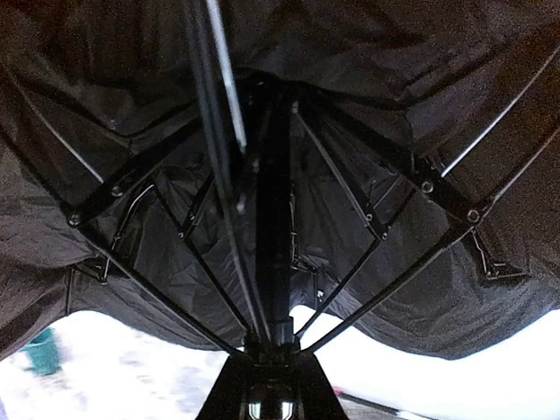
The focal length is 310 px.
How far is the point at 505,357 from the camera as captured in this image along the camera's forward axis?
1.268 ft

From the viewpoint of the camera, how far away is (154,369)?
0.555 m

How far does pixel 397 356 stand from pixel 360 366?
78 millimetres

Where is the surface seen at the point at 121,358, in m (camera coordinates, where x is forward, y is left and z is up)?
(0.564, 0.348, -0.329)

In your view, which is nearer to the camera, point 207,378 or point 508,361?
point 508,361

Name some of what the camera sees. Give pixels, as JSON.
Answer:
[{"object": "thin black pole", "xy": [274, 218]}]

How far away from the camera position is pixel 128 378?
1.677 ft

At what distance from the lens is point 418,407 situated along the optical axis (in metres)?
0.470

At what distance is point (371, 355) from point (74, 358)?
2.077ft

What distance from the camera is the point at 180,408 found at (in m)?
0.459

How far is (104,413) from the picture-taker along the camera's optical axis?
404 millimetres

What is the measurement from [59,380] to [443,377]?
0.741 m

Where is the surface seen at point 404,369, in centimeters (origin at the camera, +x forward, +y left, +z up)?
(48.6, -23.3, -29.3)

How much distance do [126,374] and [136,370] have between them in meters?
0.026

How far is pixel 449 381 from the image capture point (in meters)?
0.440

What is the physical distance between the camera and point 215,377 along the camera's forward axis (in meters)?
0.561

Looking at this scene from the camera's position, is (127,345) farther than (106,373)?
Yes

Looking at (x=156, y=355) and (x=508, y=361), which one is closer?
(x=508, y=361)
